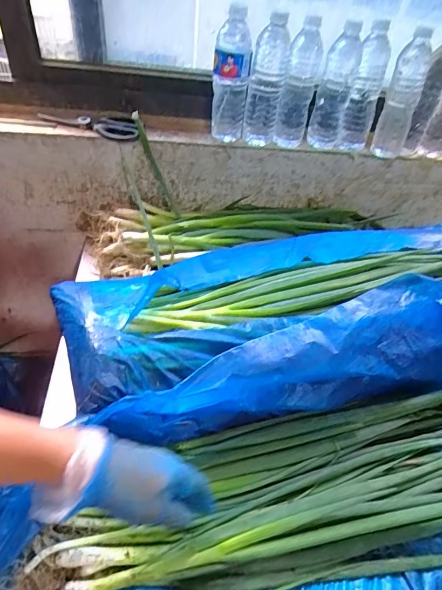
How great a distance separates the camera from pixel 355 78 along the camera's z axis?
72.6 centimetres

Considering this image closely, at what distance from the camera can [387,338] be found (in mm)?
496

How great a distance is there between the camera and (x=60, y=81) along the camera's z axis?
0.739 m

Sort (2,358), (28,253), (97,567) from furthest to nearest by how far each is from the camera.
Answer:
1. (2,358)
2. (28,253)
3. (97,567)

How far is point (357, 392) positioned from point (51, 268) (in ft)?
2.578

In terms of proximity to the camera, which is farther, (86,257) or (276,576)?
(86,257)

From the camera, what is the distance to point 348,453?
1.658 feet

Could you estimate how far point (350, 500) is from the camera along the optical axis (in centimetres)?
46.4

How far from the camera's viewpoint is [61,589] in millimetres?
390

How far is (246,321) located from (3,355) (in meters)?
0.956

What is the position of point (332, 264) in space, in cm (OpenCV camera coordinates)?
(16.6, -4.5, 56.4)

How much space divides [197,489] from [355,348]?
0.252 metres

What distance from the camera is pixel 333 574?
0.447 m

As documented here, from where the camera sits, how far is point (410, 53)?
70.0 cm

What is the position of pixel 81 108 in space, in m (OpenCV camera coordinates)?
(-0.282, -0.378, 0.772)

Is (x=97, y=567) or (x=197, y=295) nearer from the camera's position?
(x=97, y=567)

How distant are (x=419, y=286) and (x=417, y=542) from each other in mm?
333

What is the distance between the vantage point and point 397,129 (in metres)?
0.778

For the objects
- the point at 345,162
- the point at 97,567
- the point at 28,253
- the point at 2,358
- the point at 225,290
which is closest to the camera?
the point at 97,567

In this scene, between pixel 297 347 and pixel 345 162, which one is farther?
pixel 345 162

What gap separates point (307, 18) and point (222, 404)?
2.174 feet

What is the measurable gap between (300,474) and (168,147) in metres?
0.631

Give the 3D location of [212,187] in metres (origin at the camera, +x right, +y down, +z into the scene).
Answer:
(-0.018, -0.235, 0.833)
